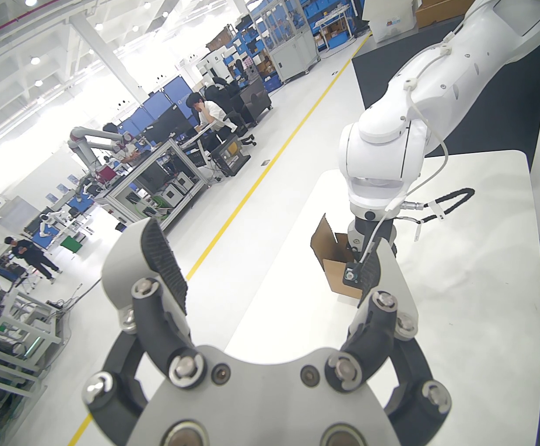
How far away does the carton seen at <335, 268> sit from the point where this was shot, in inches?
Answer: I'd say 16.1 in.
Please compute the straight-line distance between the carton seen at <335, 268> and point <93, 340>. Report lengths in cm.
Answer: About 305.3 cm apart.
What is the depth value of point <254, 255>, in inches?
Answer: Point <254, 255> sits about 70.6 in away.
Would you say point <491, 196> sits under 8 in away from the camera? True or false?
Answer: False
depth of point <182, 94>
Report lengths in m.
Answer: 6.973 m or so.
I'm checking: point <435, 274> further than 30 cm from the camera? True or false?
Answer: True
